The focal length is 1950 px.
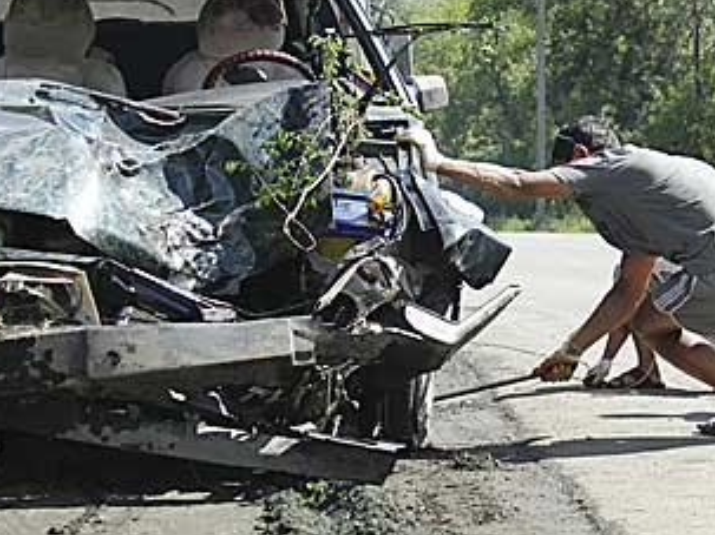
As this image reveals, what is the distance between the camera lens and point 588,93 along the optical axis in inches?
2417

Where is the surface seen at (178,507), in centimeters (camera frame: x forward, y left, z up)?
(683, 62, -83)

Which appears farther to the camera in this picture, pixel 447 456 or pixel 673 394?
pixel 673 394

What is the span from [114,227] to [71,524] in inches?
39.9

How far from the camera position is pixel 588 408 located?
28.9 feet

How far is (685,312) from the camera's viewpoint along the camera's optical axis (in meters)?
7.48

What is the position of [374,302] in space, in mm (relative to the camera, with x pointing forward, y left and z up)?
(6755, -58, -122)

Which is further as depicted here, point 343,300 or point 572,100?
point 572,100

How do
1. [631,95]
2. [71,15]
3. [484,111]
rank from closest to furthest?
[71,15] < [631,95] < [484,111]

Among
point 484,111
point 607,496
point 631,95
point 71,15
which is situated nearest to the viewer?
point 607,496

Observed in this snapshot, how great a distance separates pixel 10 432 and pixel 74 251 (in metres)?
1.13

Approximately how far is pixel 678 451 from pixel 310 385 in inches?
60.8

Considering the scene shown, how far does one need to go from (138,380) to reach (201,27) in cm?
271

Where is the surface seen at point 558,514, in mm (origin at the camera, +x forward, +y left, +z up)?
(6419, -660, -816)

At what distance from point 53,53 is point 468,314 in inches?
87.4

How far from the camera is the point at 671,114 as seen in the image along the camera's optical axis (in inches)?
2179

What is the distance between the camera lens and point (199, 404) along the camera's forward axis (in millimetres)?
6844

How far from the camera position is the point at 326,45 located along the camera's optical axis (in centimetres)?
751

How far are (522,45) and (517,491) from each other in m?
62.4

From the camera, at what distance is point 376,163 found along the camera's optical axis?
7.18m

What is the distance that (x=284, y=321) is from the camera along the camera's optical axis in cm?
661

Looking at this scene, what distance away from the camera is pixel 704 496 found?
662 cm

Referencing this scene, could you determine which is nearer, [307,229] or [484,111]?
[307,229]
